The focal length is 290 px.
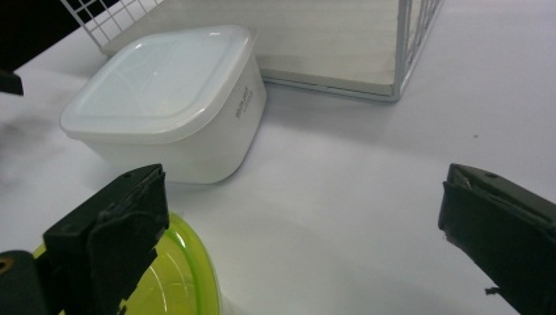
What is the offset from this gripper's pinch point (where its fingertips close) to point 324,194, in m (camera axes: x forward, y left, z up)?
(0.065, -0.020, -0.017)

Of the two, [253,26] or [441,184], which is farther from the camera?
[253,26]

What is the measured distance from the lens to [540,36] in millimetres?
212

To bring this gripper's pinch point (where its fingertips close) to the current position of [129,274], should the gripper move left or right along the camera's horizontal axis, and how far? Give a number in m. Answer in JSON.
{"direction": "left", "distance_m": 0.044}

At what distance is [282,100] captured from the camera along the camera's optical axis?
242 millimetres

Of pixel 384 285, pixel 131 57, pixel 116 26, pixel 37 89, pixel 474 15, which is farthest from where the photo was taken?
pixel 116 26

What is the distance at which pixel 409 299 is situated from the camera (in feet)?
0.431

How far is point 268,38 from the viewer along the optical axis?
28.3 centimetres

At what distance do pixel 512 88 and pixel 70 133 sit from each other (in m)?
0.293

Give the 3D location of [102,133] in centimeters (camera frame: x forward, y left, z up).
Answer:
(17.0, 10.5, 1.4)

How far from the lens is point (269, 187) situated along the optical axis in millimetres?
192

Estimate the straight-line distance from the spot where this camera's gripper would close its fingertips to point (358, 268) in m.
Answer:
0.069

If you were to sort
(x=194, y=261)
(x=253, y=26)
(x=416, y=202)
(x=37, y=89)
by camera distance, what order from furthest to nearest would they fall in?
1. (x=37, y=89)
2. (x=253, y=26)
3. (x=416, y=202)
4. (x=194, y=261)

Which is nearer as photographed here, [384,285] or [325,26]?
[384,285]

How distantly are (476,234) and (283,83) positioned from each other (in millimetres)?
200

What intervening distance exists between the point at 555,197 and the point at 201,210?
199 mm

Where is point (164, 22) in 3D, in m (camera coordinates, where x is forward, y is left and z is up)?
(0.382, 0.152, 0.181)

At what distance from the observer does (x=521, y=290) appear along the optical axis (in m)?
0.066

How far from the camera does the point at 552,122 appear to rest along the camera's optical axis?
0.168 meters

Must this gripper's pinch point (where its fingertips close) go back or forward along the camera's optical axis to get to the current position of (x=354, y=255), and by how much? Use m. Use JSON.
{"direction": "forward", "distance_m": 0.038}

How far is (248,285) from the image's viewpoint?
15.6 cm

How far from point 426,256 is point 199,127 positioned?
0.135m

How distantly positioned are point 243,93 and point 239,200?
71 millimetres

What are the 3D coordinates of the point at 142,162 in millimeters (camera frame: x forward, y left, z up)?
(195, 93, -3)

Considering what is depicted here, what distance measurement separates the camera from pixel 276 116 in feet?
0.763

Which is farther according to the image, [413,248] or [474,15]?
[474,15]

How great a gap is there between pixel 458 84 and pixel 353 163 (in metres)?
0.100
